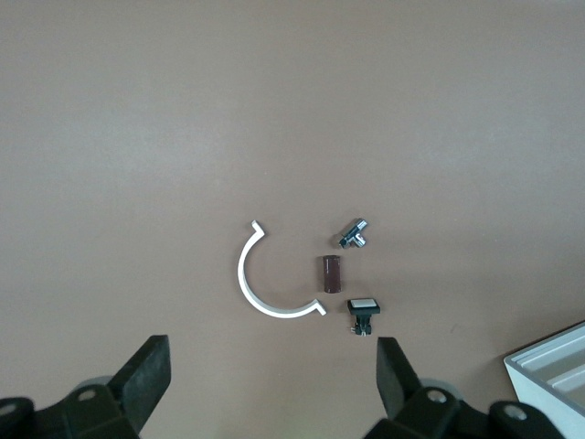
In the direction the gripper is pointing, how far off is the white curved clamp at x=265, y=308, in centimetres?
42.9
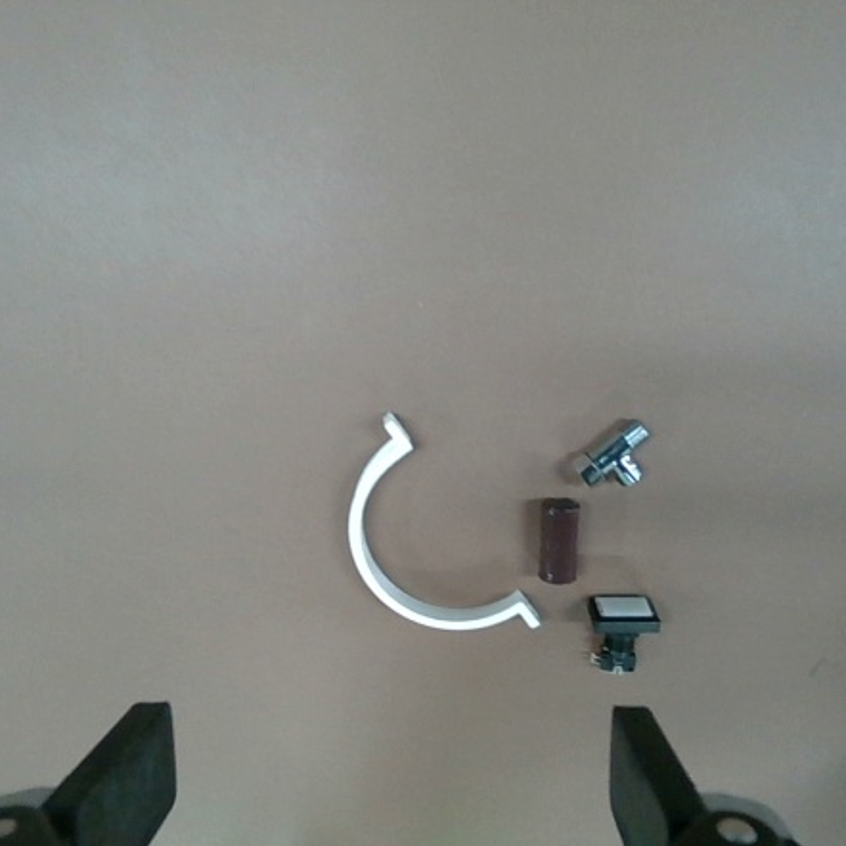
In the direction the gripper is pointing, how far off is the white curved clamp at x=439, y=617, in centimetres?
41.1
